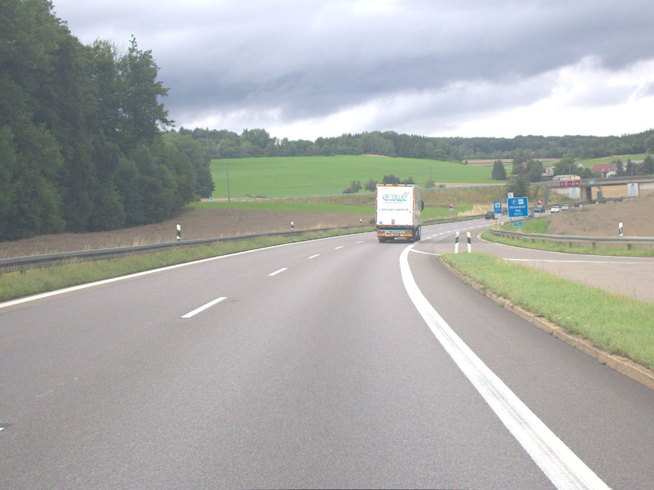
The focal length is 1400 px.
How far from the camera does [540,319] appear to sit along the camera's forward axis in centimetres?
2168

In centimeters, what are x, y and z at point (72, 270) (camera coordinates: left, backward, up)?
(600, -3315, -59)

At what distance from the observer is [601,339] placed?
16.5 metres

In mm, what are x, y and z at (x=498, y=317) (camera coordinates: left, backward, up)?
(-2736, -22356, -1158)

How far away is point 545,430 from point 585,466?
1.62 meters

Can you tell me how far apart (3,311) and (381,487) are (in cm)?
1705

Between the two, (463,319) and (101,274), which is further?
(101,274)

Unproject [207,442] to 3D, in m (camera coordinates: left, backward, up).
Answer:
(0.82, -9.70, -1.36)

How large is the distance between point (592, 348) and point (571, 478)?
8.15m

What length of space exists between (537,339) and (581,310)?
6.21ft

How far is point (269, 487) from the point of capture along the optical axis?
8034mm

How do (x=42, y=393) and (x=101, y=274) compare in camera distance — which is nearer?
(x=42, y=393)

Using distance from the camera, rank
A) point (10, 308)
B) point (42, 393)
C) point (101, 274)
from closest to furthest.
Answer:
1. point (42, 393)
2. point (10, 308)
3. point (101, 274)

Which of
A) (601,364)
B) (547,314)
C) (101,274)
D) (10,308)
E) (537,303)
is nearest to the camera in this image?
(601,364)

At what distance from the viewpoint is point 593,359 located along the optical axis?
51.3 ft

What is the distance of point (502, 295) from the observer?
2761cm

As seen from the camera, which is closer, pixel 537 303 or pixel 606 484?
pixel 606 484

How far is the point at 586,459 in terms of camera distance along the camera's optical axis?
9130 millimetres

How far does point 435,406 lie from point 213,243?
153 feet

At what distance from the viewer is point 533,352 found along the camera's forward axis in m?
16.6

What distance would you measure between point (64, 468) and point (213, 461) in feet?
3.07

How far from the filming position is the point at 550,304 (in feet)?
71.3

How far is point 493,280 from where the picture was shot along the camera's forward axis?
3196 cm
